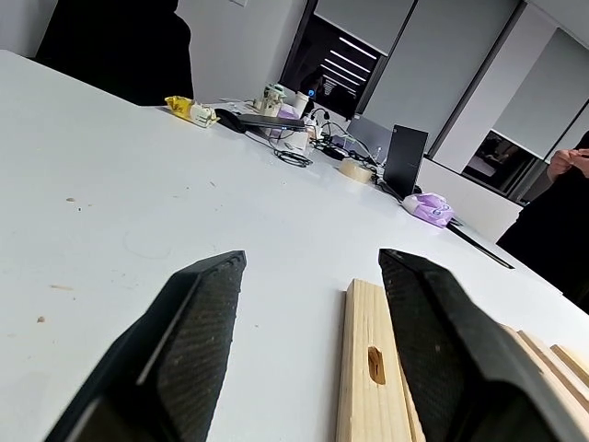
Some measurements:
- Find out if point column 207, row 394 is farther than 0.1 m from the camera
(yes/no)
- no
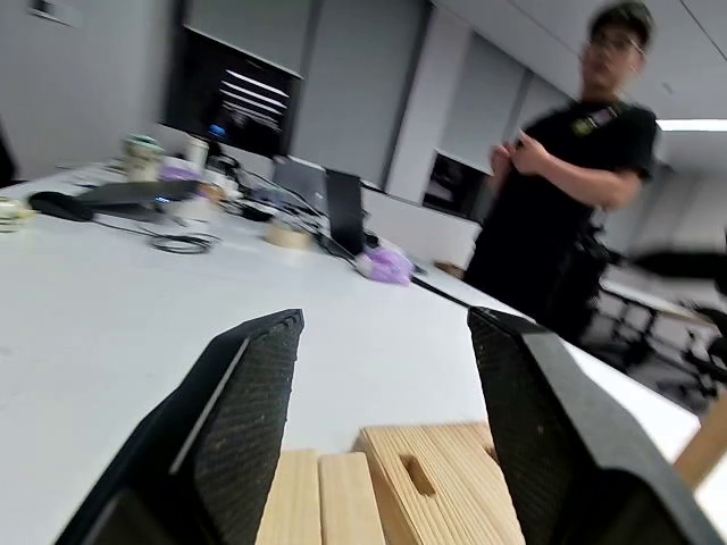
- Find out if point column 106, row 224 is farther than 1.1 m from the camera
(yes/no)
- no
